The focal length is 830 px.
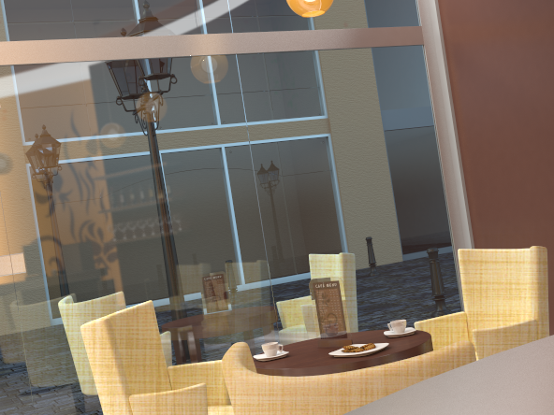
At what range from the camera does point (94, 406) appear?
5178mm

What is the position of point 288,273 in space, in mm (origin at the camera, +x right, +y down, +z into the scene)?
(83, 459, 5758)

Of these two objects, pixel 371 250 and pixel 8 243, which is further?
pixel 371 250

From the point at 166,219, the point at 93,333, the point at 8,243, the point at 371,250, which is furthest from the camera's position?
the point at 371,250

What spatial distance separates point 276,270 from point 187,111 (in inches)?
48.6

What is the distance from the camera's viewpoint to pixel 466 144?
20.4 ft

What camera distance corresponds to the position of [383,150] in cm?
613

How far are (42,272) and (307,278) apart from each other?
1778 millimetres

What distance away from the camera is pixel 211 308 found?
5524 millimetres

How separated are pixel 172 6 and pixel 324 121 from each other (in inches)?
51.5

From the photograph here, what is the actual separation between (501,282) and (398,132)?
2.07 m

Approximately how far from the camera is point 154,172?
5.45m

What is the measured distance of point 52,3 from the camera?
5.28 metres

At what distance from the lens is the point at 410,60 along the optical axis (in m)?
6.29

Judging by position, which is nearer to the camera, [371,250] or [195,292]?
[195,292]

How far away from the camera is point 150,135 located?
17.9 ft

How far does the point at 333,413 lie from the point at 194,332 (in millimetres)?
3912

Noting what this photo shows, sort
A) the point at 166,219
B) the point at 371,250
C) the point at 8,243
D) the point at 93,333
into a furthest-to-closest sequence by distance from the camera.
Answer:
the point at 371,250 > the point at 166,219 > the point at 8,243 > the point at 93,333

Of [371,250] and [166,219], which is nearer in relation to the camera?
[166,219]

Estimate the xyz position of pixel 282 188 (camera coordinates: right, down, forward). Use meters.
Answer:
(0.04, -0.13, 5.79)

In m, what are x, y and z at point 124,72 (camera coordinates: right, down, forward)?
(-0.98, -0.87, 5.42)

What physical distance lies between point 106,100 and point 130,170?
0.47 m

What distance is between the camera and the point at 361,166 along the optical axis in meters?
6.05
